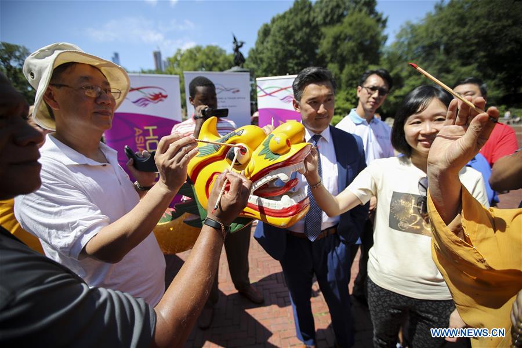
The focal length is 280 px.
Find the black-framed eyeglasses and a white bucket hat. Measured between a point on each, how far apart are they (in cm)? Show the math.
Black-framed eyeglasses: pixel (94, 90), depth ≈ 78.9 cm
White bucket hat: pixel (61, 56), depth ≈ 73.6 cm
Gap across the image ≈ 9.0 cm
Depth gap = 78.9 − 73.6 = 5.3 cm
Distance = √(gap across the image² + depth gap²) = √(9.0² + 5.3²) = 10.4 cm
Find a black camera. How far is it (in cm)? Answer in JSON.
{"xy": [142, 160], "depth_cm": 93.1}
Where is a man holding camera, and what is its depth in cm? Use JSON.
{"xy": [238, 238], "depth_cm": 156.4}
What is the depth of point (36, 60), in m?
0.740
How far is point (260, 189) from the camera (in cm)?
82.3
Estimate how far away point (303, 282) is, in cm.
112.4
